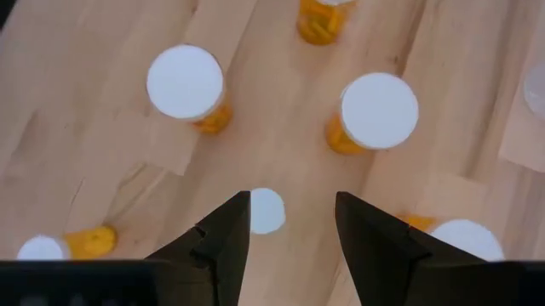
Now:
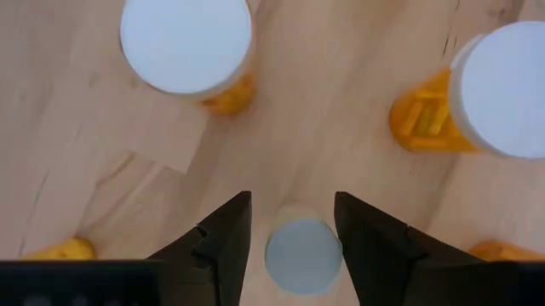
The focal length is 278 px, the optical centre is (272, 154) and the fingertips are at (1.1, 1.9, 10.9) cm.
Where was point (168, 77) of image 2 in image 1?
[175, 107]
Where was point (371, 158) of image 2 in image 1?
[314, 160]
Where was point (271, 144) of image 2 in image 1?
[243, 152]
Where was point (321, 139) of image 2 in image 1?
[278, 148]
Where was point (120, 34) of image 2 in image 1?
[146, 80]
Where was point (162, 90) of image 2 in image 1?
[169, 116]
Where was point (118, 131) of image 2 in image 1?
[135, 147]
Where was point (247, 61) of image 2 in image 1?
[222, 96]
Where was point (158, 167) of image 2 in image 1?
[164, 172]
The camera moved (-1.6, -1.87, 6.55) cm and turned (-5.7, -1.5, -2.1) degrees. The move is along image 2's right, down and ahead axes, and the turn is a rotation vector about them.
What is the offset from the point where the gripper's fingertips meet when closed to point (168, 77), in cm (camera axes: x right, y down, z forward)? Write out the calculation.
In image 1: (175, 107)
Lens distortion: small
Corrected for the turn = (175, 107) rotated by (5.7, 1.5, 2.1) degrees = (183, 75)
Parallax in x = 183 − 168 = 15 px
Pixels from centre = 183 − 272 = -89 px
Depth = (focal length × move right − pixels from centre × move ahead) ÷ parallax = (278 × (-1.6) − (-89) × 6.55) ÷ 15 = (-444.8 − (-582.95)) ÷ 15 = 138.15 ÷ 15 = 9.2 cm
Right of the camera = (x − centre x) × depth ÷ focal length = (168 − 272) × 9.2 ÷ 278 = -3.4 cm
Down from the camera = (y − centre y) × depth ÷ focal length = (77 − 154) × 9.2 ÷ 278 = -2.5 cm
From the fingertips = (right, down, depth) − fingertips = (-3.4, -2.5, 9.2) − (1.1, 1.9, 10.9) = (-4.5, -4.4, -1.7) cm
Between the fingers? no
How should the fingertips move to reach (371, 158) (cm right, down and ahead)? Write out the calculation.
In image 1: (314, 160)
Lens distortion: small
Corrected for the turn = (314, 160) rotated by (5.7, 1.5, 2.1) degrees = (322, 134)
Parallax in x = 322 − 371 = -49 px
Pixels from centre = 322 − 272 = 50 px
Depth = (focal length × move right − pixels from centre × move ahead) ÷ parallax = (278 × (-1.6) − 50 × 6.55) ÷ (-49) = (-444.8 − 327.5) ÷ (-49) = -772.3 ÷ (-49) = 15.8 cm
Right of the camera = (x − centre x) × depth ÷ focal length = (371 − 272) × 15.8 ÷ 278 = 5.6 cm
Down from the camera = (y − centre y) × depth ÷ focal length = (158 − 154) × 15.8 ÷ 278 = 0.2 cm
From the fingertips = (right, down, depth) − fingertips = (5.6, 0.2, 15.8) − (1.1, 1.9, 10.9) = (4.5, -1.7, 4.9) cm
Between the fingers? no
